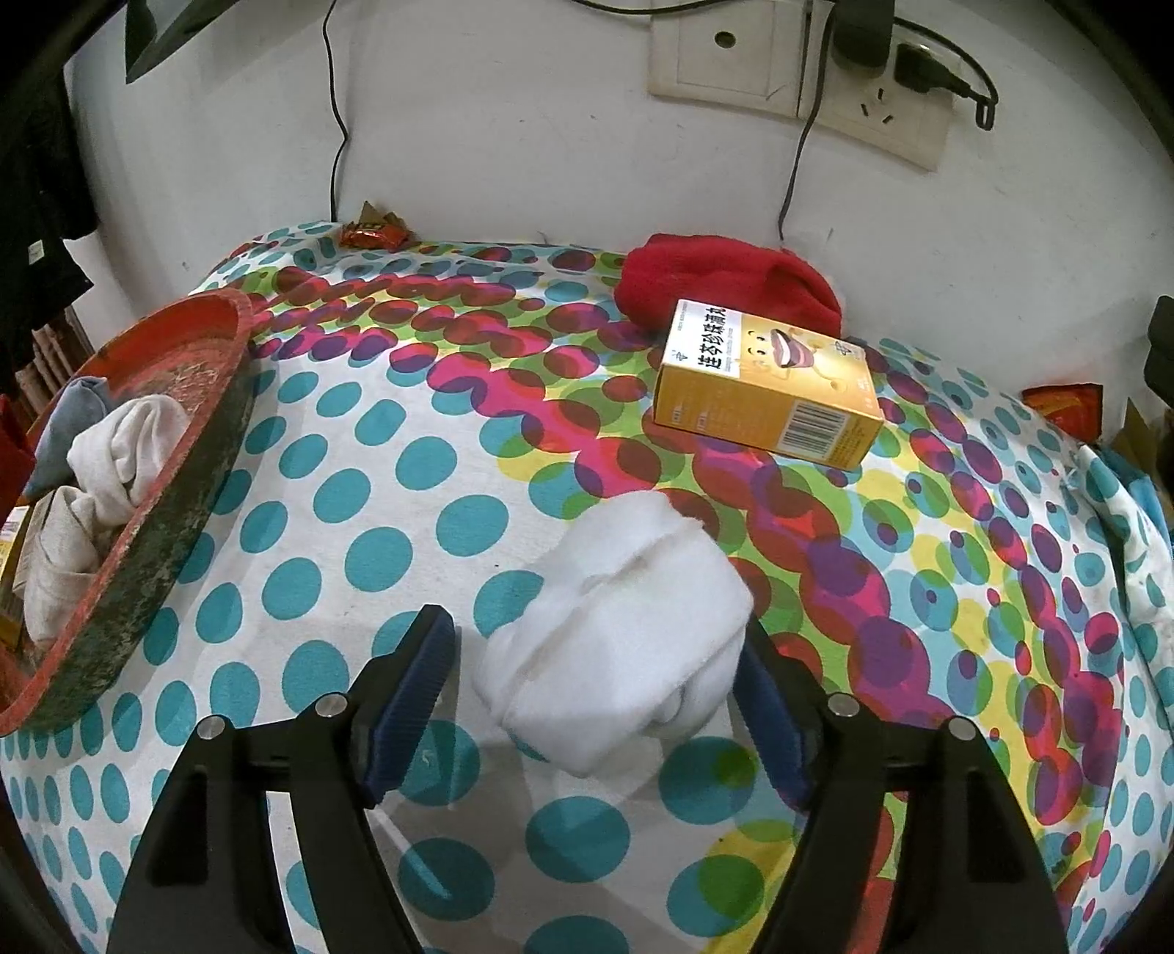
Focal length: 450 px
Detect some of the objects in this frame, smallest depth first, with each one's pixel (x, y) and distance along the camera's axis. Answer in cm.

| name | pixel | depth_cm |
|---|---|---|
| yellow medicine box | [725, 373] | 14.3 |
| red cloth | [778, 285] | 16.0 |
| red snack packet | [373, 230] | 28.9 |

